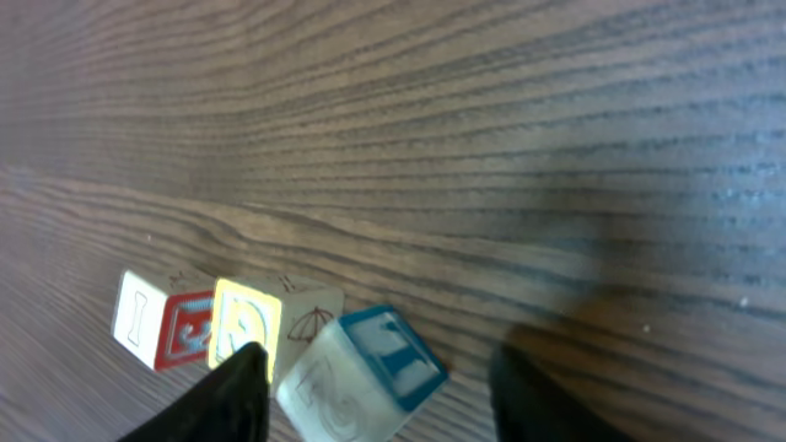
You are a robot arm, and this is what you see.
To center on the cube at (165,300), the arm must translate left.
